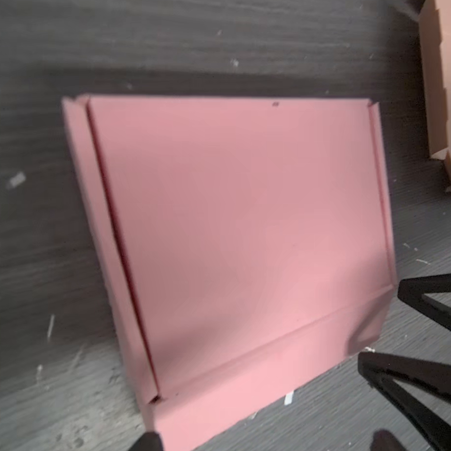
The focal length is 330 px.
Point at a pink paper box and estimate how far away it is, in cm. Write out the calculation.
Location: (236, 193)
Opposite edges: (216, 98), (288, 391)
Span in pixels = √((288 - 216)² + (391 - 98)²) = 302 px
True span ≈ 13.1 cm
Distance = focal length × true span / span in pixels = 330 × 13.1 / 302 = 14.3 cm
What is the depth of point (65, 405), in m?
0.144
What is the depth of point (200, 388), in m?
0.132
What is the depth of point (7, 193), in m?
0.130
